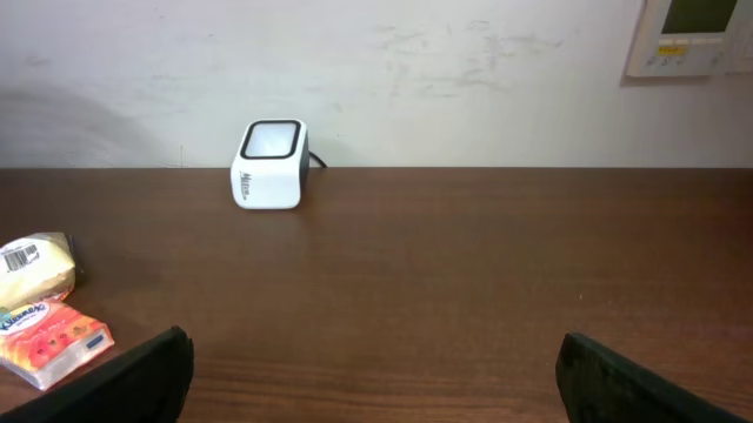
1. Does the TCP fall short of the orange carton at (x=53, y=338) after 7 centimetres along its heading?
yes
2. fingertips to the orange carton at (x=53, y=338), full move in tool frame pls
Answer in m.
left 0.243, down 0.136, forward 0.146
